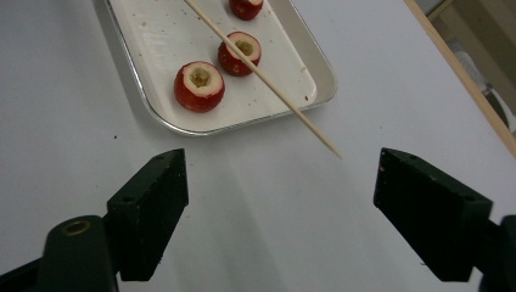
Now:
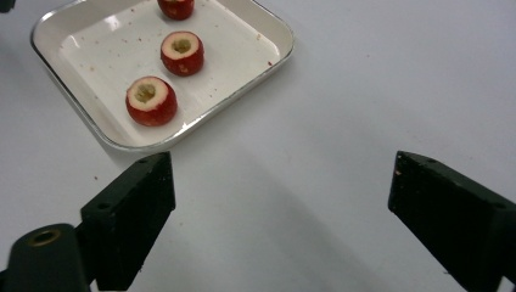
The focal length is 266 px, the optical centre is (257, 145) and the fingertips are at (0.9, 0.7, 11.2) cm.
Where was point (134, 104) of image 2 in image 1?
[187, 83]
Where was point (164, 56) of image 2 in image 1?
[225, 50]
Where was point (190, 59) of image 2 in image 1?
[248, 64]
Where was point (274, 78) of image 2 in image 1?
[305, 113]
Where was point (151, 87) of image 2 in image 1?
[205, 74]
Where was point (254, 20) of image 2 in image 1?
[306, 53]
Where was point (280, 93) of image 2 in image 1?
[307, 129]
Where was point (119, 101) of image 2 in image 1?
[163, 70]
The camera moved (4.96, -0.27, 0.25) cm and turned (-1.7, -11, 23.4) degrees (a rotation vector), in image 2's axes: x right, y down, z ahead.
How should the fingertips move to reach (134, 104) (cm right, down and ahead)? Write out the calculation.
In image 1: (187, 83)
Lens distortion: small
With the camera's turn undone = (187, 83) rotated by (1.7, 11, -23.4) degrees = (218, 99)
Parallax in x = 218 - 134 = 84 px
Pixels from centre = 218 - 257 = -39 px
Depth = (focal length * move right - pixels from centre * move ahead) / parallax = (266 * 4.96 - (-39) * 0.25) / 84 = (1319.36 - (-9.75)) / 84 = 1329.11 / 84 = 15.8 cm
Right of the camera = (x - centre x) * depth / focal length = (134 - 257) * 15.8 / 266 = -7.3 cm
Down from the camera = (y - centre y) * depth / focal length = (104 - 145) * 15.8 / 266 = -2.4 cm
Offset = (right, down, depth) - fingertips = (-7.3, -2.4, 15.8) - (0.9, 0.7, 11.2) = (-8.2, -3.1, 4.6) cm
Between the fingers? no
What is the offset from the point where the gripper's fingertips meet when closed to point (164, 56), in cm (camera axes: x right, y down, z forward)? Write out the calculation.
In image 1: (225, 50)
Lens distortion: small
With the camera's turn undone = (225, 50) rotated by (1.7, 11, -23.4) degrees = (238, 53)
Parallax in x = 238 - 164 = 74 px
Pixels from centre = 238 - 257 = -19 px
Depth = (focal length * move right - pixels from centre * move ahead) / parallax = (266 * 4.96 - (-19) * 0.25) / 74 = (1319.36 - (-4.75)) / 74 = 1324.11 / 74 = 17.9 cm
Right of the camera = (x - centre x) * depth / focal length = (164 - 257) * 17.9 / 266 = -6.3 cm
Down from the camera = (y - centre y) * depth / focal length = (56 - 145) * 17.9 / 266 = -6.0 cm
Offset = (right, down, depth) - fingertips = (-6.3, -6.0, 17.9) - (0.9, 0.7, 11.2) = (-7.2, -6.7, 6.7) cm
Between the fingers? no
